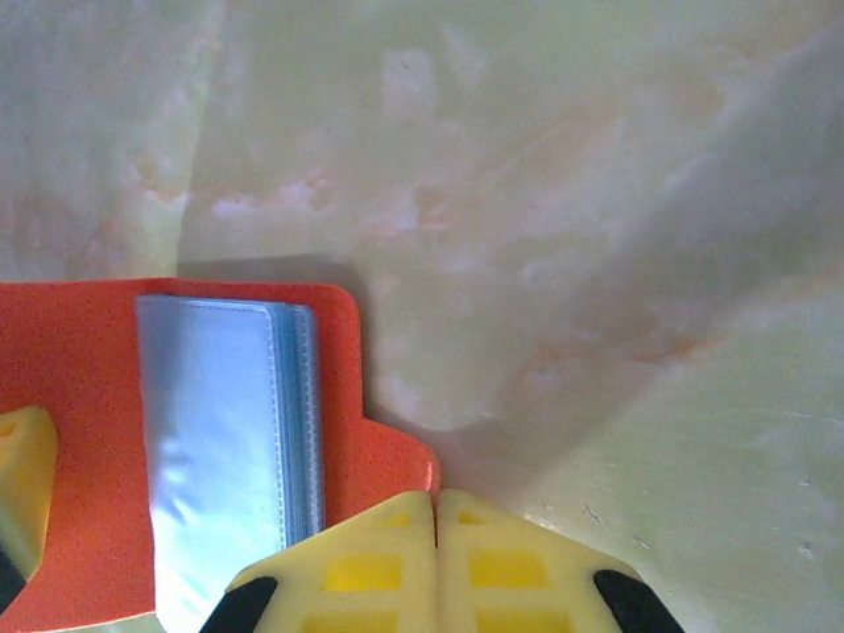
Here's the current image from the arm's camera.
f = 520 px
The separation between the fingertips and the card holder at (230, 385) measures 6.1 centimeters.
